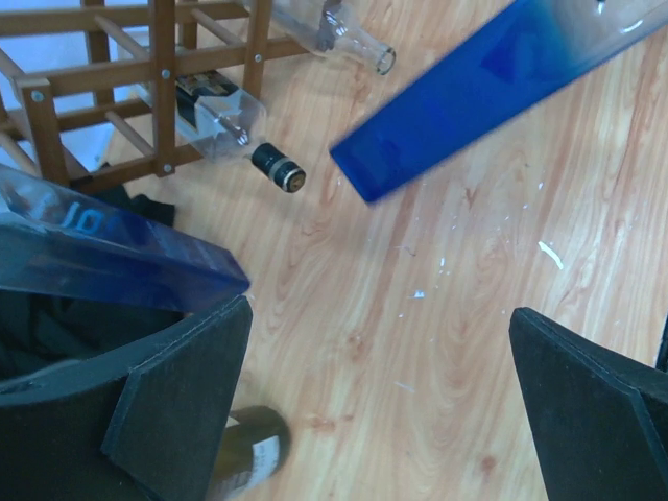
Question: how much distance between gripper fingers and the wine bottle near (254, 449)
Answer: 0.308 m

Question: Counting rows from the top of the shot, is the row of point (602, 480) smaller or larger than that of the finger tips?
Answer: larger

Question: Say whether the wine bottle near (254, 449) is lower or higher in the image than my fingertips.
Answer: lower

